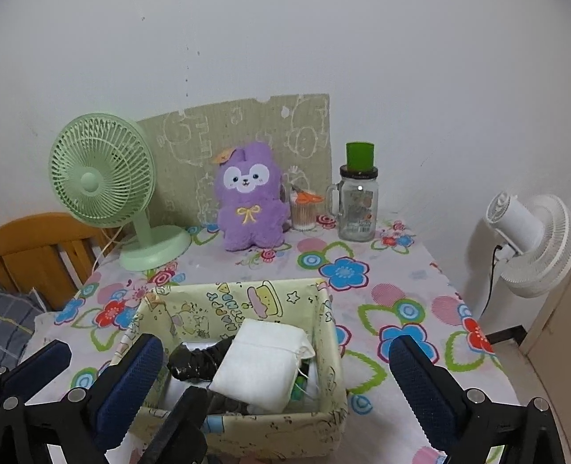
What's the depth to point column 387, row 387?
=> 24.5 cm
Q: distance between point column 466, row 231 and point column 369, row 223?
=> 41.4 cm
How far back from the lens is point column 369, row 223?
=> 49.1 cm
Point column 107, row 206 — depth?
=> 38.8 cm
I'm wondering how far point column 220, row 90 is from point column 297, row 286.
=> 45.7 cm
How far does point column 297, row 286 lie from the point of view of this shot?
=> 27.0 cm
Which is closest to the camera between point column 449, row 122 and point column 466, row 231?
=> point column 449, row 122
